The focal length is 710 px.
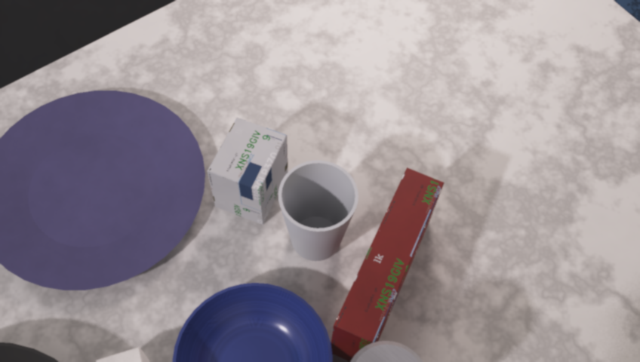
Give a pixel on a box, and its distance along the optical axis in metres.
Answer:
[386, 265], 0.632 metres

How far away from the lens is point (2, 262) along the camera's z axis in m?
0.702

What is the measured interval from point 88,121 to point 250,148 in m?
0.212

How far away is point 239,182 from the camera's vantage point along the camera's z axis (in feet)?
2.231

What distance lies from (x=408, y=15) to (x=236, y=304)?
0.427 meters

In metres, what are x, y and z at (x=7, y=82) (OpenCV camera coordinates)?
(-0.449, -0.141, 1.024)

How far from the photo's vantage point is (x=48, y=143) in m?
0.777

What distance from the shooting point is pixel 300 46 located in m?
0.859

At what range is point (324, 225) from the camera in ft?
2.436

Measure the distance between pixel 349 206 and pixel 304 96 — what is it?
19.6cm

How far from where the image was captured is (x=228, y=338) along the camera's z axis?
2.241ft

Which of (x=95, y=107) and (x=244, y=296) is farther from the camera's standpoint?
(x=95, y=107)

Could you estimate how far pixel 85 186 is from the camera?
2.484 ft

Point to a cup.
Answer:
[317, 207]

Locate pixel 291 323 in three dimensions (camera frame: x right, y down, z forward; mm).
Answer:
(-27, 137, 682)

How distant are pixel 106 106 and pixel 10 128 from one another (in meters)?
0.103

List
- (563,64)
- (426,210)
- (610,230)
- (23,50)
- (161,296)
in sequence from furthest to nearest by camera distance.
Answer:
(23,50), (563,64), (610,230), (161,296), (426,210)

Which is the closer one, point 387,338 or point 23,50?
point 387,338

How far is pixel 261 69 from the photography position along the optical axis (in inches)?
33.13

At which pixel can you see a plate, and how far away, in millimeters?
[96, 189], 756 millimeters
